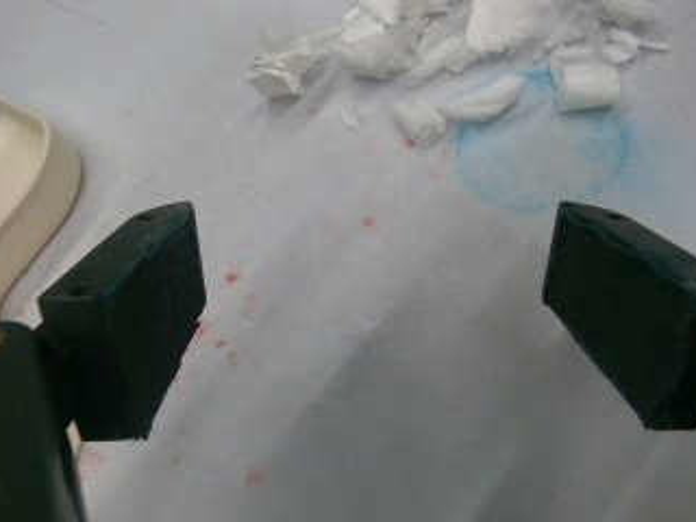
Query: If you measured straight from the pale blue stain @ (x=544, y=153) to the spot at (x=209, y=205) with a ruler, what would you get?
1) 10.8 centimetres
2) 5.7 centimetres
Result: 1
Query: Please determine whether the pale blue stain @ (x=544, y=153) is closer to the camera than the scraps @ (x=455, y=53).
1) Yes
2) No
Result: 1
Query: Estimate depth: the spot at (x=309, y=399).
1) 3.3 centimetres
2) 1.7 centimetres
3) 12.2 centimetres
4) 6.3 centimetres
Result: 3
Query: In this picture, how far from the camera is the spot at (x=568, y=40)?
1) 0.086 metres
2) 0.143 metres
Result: 2
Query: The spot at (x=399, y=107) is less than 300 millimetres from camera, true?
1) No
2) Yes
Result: 2
